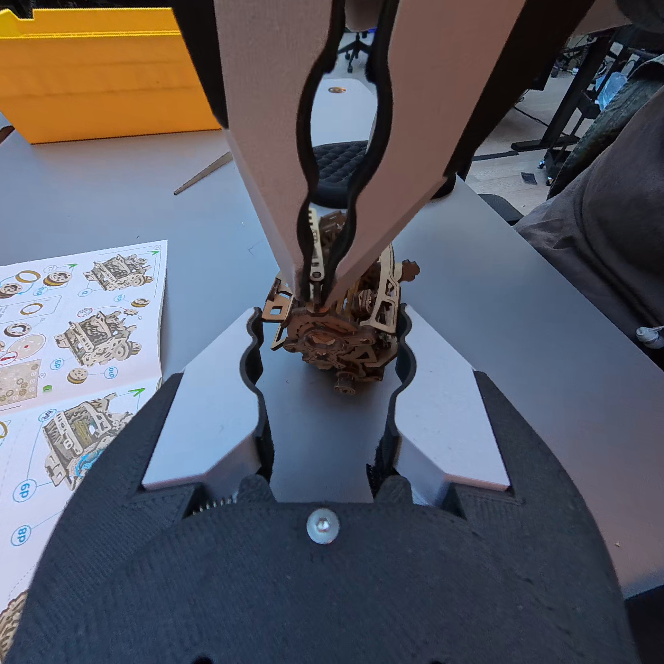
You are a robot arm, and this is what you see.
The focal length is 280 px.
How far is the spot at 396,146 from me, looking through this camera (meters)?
0.073 meters.
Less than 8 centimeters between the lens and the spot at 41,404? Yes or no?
No.
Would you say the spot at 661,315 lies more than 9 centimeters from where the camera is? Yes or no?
Yes.
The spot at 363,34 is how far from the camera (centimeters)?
322.7 centimeters.
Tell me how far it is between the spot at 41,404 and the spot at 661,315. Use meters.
0.446 meters.
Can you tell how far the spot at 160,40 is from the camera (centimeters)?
33.1 centimeters.
